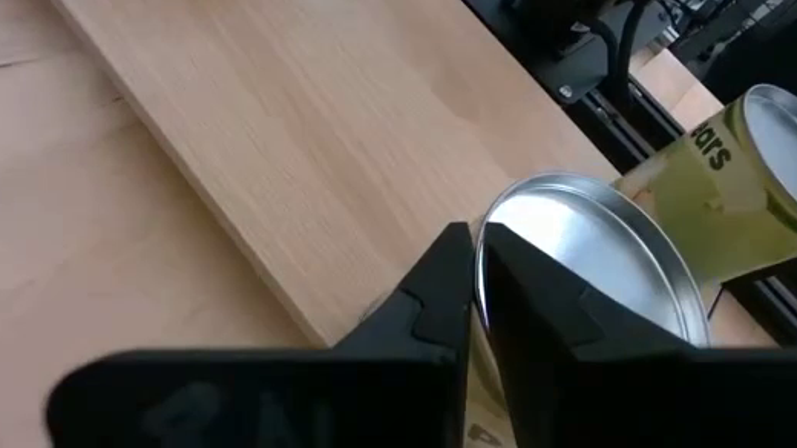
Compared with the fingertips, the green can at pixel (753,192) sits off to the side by 10.9 centimeters to the right.
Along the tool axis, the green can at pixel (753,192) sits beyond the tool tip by 7.3 centimeters.
